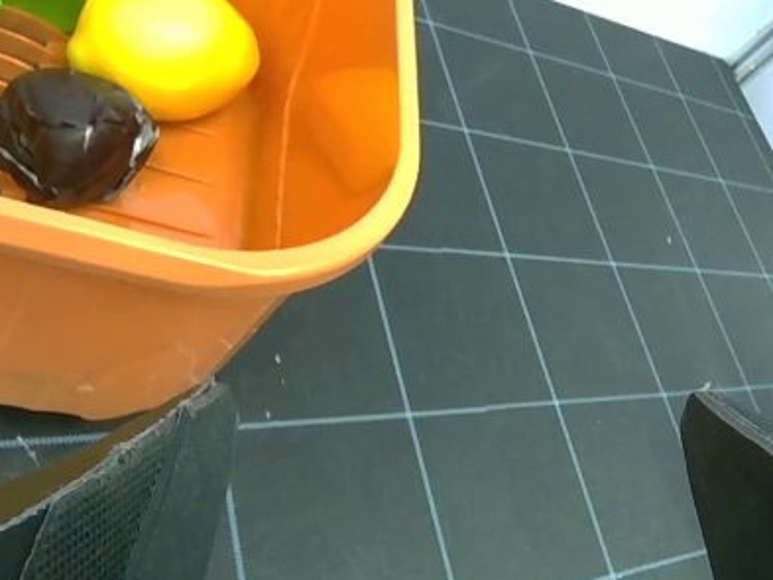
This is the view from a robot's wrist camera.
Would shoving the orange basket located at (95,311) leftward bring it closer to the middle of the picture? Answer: No.
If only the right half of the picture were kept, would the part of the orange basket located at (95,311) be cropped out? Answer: Yes.
